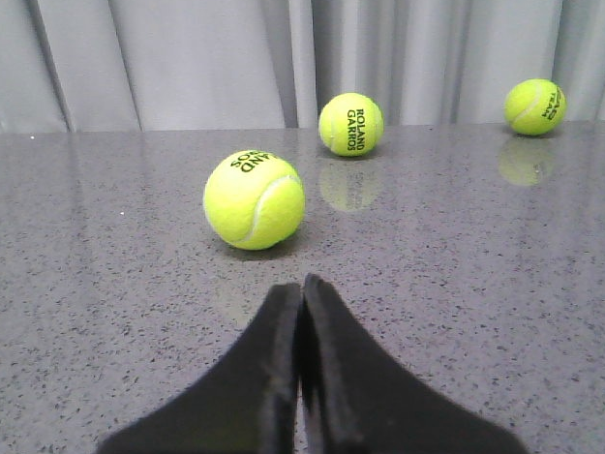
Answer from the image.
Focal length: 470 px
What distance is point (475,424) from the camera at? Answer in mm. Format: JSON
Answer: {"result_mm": 64}
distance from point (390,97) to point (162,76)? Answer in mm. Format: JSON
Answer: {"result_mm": 303}
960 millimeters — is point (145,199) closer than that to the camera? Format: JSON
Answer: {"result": true}
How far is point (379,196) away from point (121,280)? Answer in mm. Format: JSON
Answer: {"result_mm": 223}
